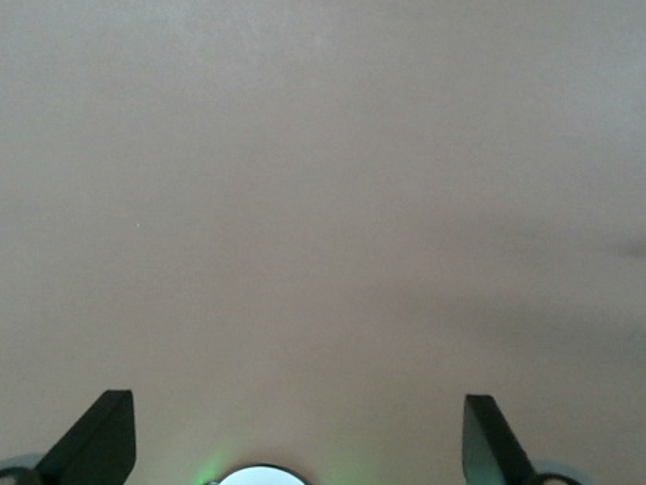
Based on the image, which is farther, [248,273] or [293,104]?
[248,273]

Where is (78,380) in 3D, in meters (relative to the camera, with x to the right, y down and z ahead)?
(-0.302, 0.170, 0.702)

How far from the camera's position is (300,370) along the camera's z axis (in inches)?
26.34

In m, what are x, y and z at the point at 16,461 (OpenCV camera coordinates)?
(-0.397, 0.283, 0.740)

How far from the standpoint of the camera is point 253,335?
0.66 m

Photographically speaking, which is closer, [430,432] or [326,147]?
[326,147]

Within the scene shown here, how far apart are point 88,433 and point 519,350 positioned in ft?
1.91

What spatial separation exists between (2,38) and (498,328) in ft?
2.09

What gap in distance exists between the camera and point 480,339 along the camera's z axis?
2.092ft

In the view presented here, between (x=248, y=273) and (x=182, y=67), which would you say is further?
(x=248, y=273)

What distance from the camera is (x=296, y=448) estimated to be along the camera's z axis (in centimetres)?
69.5

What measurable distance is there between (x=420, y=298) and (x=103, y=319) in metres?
0.38

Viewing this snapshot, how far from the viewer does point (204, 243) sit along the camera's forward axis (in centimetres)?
64.2

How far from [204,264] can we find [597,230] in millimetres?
438

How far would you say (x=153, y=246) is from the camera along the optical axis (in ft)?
2.13

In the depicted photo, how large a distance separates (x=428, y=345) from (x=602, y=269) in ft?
0.68

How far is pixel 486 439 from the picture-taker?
5.03 inches

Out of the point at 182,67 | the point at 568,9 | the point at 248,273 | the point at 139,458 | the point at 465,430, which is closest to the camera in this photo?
the point at 465,430

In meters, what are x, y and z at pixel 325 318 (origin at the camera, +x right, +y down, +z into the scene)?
(0.003, 0.087, 0.650)

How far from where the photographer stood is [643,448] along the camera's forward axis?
2.137 ft

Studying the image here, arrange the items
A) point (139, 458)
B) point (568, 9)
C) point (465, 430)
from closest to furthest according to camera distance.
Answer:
point (465, 430) → point (568, 9) → point (139, 458)

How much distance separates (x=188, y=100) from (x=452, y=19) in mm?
291

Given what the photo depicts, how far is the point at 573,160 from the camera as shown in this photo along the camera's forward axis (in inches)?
22.78
